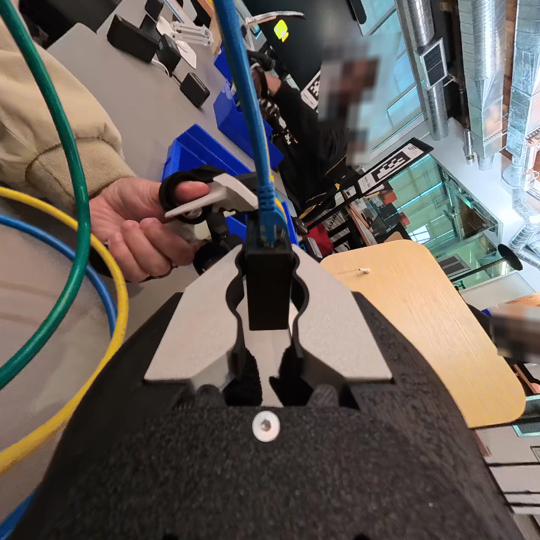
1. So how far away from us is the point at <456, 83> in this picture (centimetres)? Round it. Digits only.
443
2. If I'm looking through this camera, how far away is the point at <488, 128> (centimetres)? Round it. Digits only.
373
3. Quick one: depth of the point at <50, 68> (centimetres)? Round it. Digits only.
20
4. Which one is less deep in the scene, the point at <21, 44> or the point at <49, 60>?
point at <21, 44>
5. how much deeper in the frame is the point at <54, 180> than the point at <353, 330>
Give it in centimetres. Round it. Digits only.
13
